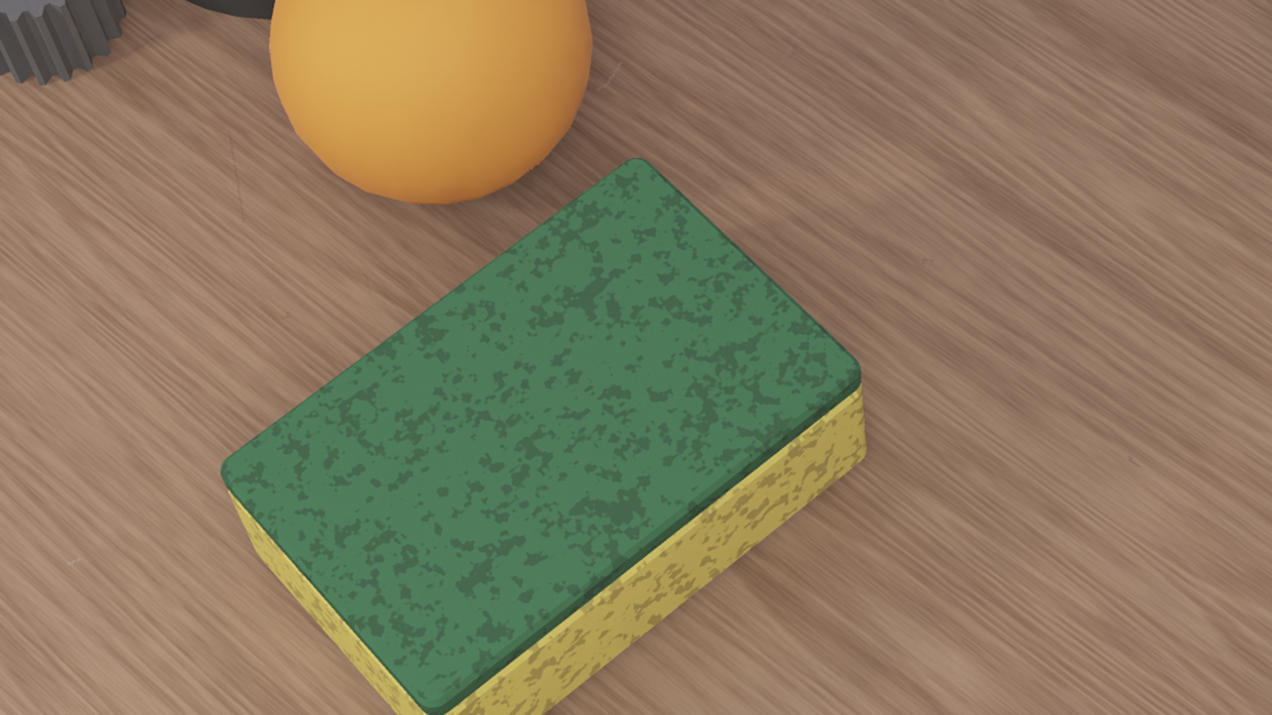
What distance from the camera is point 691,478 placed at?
0.567 m

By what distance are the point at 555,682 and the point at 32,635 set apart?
0.109 meters

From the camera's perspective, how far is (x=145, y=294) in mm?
642

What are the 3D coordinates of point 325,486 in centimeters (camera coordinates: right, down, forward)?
(-5.9, 2.4, 57.4)

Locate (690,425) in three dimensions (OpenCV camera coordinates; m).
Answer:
(0.010, 0.013, 0.572)

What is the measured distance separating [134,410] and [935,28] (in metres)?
0.191

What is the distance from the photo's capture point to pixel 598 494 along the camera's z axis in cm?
56.7

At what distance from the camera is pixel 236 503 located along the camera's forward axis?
58.4 cm

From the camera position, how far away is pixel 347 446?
0.577 meters

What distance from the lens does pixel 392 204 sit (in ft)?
2.124

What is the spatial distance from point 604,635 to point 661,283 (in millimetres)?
69

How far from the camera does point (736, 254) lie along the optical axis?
0.590 metres

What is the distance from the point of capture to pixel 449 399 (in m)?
0.580

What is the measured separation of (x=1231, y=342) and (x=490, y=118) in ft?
0.512

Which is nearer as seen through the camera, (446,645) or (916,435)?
(446,645)

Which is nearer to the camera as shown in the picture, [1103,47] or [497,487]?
[497,487]

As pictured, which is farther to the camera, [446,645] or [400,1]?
[400,1]
